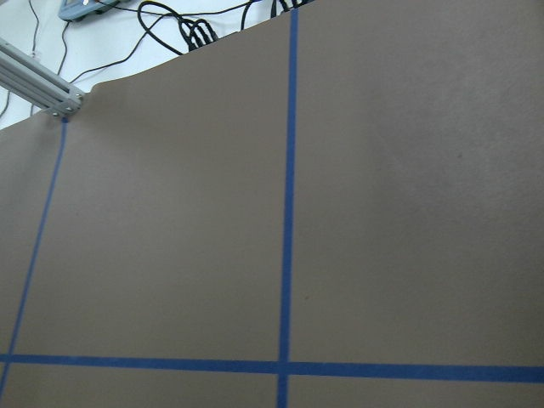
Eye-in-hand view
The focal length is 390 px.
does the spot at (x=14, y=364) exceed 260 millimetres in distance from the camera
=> yes
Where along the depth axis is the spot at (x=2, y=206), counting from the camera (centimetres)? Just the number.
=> 64.0
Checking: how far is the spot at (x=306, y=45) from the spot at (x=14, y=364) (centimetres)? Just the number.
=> 53.7
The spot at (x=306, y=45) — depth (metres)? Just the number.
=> 0.446
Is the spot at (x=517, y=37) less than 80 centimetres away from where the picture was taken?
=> yes
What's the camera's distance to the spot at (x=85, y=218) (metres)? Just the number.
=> 0.529
